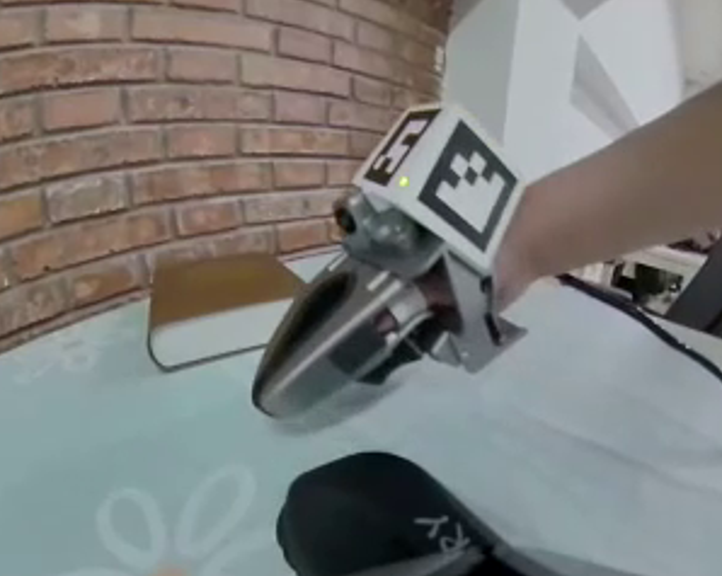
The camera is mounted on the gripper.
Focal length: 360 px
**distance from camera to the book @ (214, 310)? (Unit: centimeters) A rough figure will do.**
34cm.

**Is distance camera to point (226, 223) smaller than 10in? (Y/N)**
N.

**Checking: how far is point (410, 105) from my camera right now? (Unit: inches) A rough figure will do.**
34in.

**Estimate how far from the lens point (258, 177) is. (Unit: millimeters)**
666mm.

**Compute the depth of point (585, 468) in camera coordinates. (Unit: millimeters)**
183mm.

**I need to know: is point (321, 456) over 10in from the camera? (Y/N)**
N.

